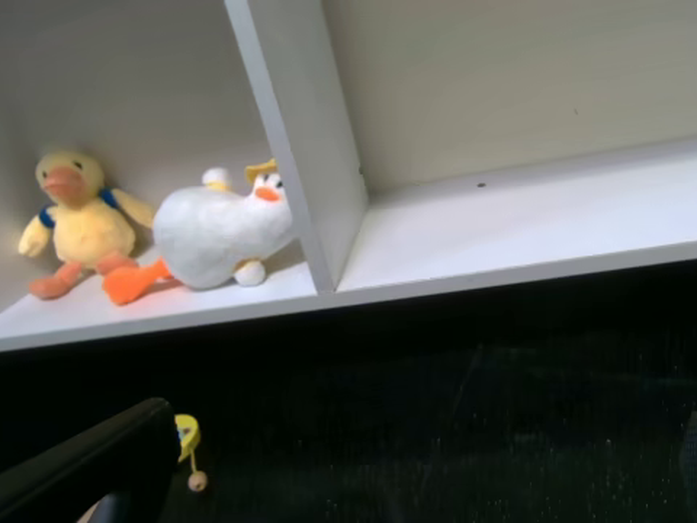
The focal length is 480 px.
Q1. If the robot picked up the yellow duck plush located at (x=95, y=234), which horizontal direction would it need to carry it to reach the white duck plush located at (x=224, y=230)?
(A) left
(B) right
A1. B

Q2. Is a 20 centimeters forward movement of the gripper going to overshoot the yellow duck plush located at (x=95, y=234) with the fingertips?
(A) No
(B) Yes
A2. A

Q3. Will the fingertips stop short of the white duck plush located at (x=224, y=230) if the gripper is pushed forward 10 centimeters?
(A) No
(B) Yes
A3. B

